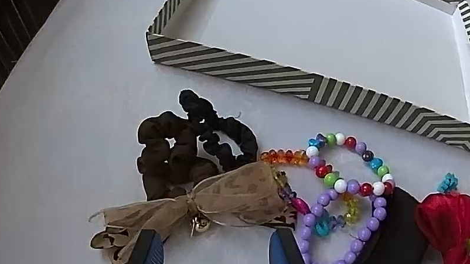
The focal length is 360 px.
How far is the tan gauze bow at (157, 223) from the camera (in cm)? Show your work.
Real span ~ 13.3 cm
Opposite edges: (90, 245), (277, 186)
Apparent span = sqrt((277 - 90)**2 + (245 - 186)**2) = 196 px
Distance from the camera = focal length * real span / apparent span = 360 * 13.3 / 196 = 24.4 cm
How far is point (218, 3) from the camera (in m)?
0.37
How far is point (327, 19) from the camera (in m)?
0.36
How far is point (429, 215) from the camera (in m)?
0.21
